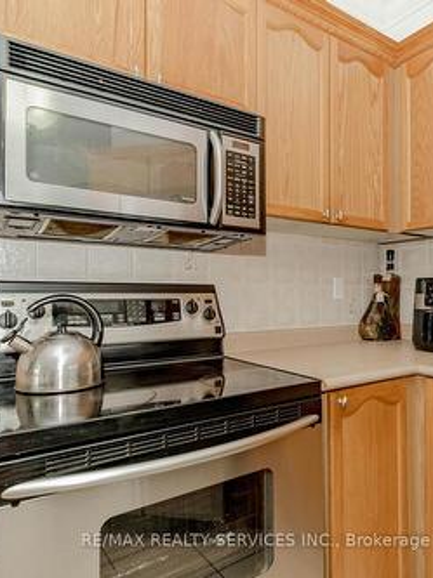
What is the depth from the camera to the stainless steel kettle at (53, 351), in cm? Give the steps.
Edge pixels: (2, 339), (102, 339)
Physical span across the view: about 23.6 cm
Apparent span = 102 - 2 = 100 px
Focal length: about 420 px
Distance = focal length * physical span / apparent span = 420 * 23.6 / 100 = 99.1 cm
